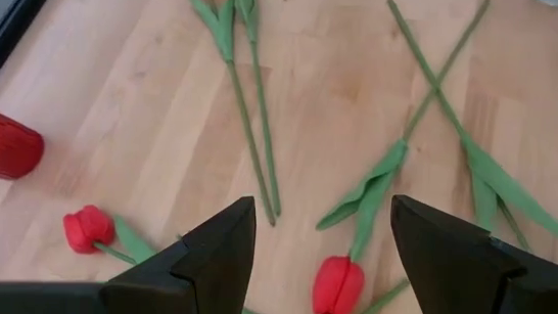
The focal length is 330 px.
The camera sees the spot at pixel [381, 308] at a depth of 0.24 m.
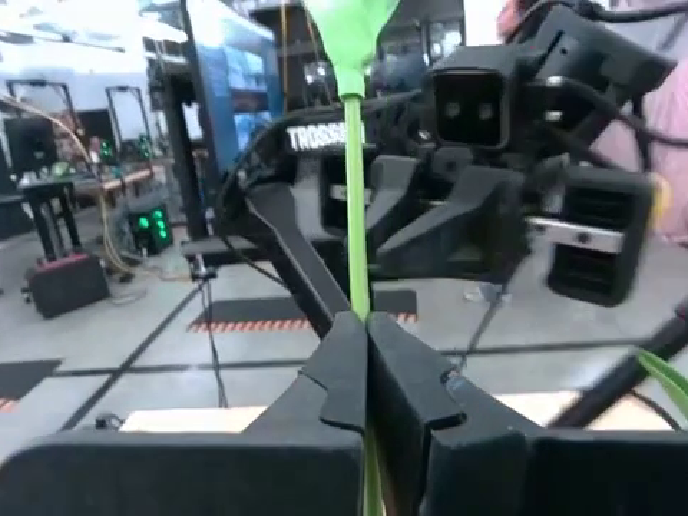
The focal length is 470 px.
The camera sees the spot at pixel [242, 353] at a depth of 2.63 m.
